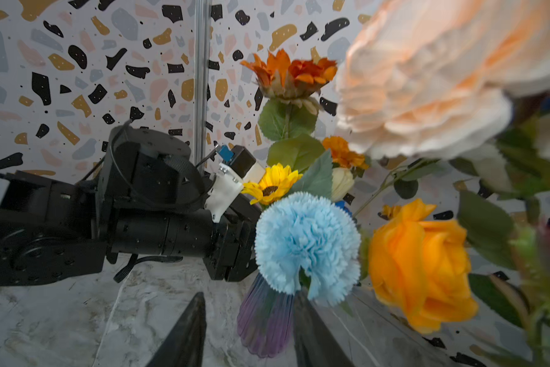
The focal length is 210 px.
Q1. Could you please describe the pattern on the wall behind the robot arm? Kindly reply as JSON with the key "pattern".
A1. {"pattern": "irregular terrazzo-like speckles in several colours on a pale background"}

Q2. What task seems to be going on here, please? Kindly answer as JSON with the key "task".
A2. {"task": "arranging or handling flowers in a vase with robot arms"}

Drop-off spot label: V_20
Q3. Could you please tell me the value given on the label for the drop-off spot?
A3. The drop-off spot's label is V_20.

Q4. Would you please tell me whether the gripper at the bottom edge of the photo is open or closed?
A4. The gripper is open, with a gap between its two dark fingers.

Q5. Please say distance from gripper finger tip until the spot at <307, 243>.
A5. Right now, the spot at <307, 243> is 0.062 m from the gripper tips.

